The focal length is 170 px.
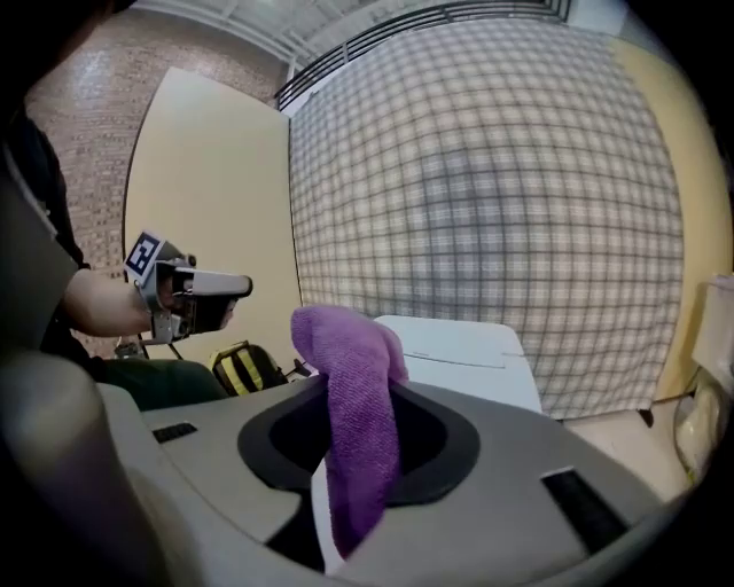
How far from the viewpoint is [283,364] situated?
39.24 inches

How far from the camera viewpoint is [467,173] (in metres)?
0.429

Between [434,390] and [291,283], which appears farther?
[291,283]

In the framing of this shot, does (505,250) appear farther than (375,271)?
No

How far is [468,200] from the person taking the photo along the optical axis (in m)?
0.449

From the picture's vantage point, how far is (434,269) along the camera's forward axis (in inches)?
21.87

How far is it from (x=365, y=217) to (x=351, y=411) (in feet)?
2.305

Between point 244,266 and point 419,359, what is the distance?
0.914 meters

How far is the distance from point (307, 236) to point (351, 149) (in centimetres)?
51.1

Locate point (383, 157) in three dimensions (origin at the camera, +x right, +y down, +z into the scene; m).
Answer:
(0.073, -0.523, 0.565)

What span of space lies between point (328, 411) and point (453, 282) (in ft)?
1.809

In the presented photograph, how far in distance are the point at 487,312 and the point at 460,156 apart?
0.508 metres

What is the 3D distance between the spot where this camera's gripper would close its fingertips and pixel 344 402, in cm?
2.8

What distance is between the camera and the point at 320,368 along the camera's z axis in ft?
0.316

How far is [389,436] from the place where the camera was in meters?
0.074

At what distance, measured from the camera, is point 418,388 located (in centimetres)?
8.1

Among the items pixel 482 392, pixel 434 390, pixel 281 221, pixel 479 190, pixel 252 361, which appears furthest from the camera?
pixel 281 221

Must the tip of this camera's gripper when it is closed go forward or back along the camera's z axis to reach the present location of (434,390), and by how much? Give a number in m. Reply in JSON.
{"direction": "back", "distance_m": 0.029}

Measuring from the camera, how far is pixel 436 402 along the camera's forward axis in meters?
0.067

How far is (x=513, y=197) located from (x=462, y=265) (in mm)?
263

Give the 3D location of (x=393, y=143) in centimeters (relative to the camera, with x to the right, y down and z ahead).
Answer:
(11.0, -56.2, 52.8)

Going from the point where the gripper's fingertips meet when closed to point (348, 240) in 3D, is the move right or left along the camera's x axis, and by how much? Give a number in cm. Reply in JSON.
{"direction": "left", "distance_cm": 6.8}

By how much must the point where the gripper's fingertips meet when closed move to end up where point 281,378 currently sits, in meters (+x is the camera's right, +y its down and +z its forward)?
(-0.395, 0.361, 0.635)

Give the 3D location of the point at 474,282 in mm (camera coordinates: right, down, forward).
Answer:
(344, -34, 492)

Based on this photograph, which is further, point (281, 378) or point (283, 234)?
point (283, 234)

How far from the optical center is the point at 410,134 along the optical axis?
0.485 m

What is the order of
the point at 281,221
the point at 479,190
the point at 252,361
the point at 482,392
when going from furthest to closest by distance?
1. the point at 281,221
2. the point at 252,361
3. the point at 479,190
4. the point at 482,392
